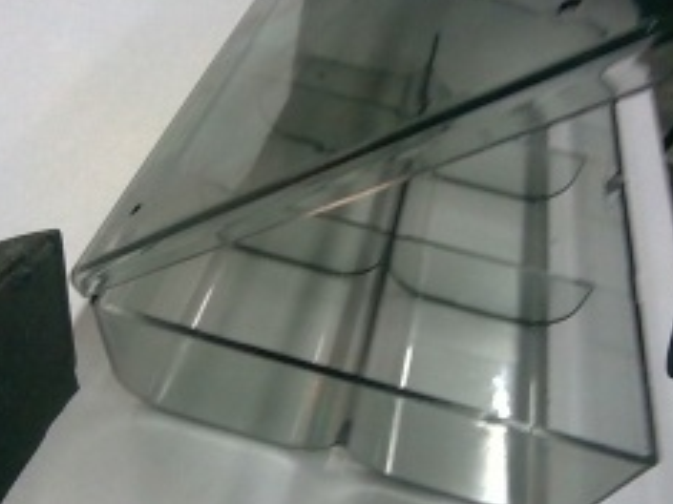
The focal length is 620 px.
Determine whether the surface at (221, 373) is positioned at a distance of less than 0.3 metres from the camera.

yes

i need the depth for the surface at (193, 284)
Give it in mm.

193 millimetres

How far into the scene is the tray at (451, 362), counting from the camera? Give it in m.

0.188 metres

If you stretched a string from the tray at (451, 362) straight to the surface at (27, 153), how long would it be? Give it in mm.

166 millimetres

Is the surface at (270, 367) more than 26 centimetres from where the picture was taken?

no

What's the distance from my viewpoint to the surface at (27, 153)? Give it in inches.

8.7 inches

